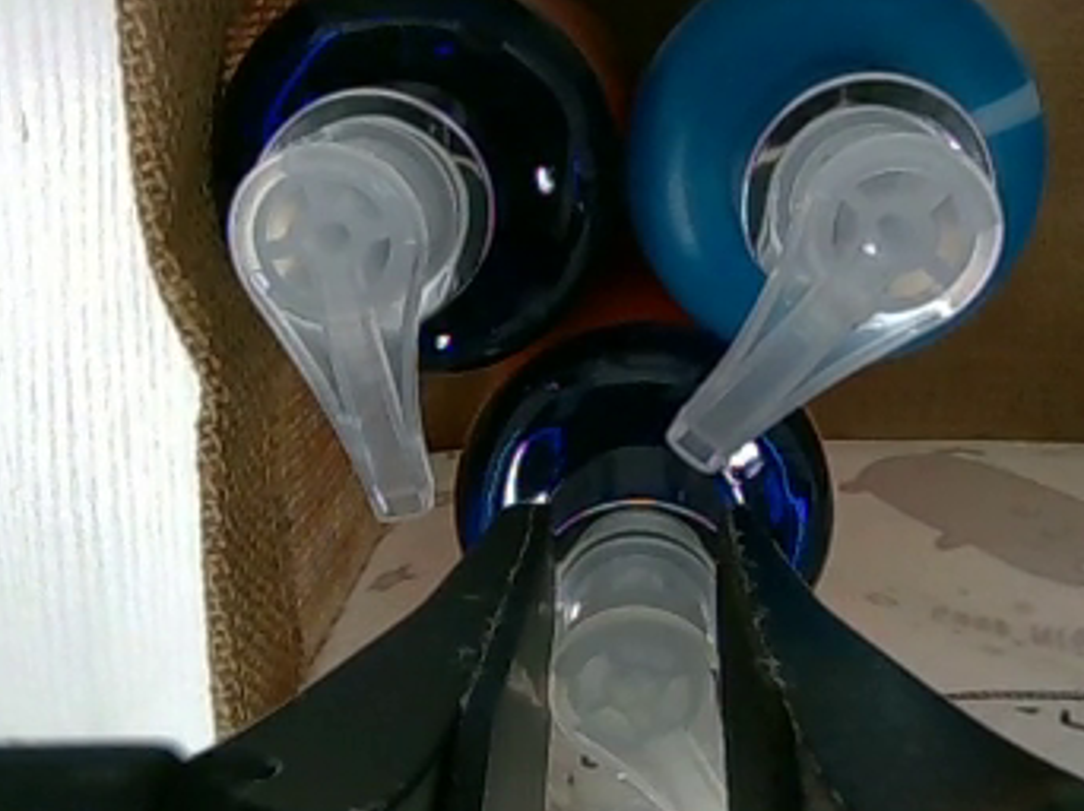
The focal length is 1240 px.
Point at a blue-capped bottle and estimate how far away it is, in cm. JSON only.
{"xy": [835, 172], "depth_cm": 11.8}
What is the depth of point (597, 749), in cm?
14.1
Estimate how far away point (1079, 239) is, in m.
0.296
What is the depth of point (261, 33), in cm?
16.1
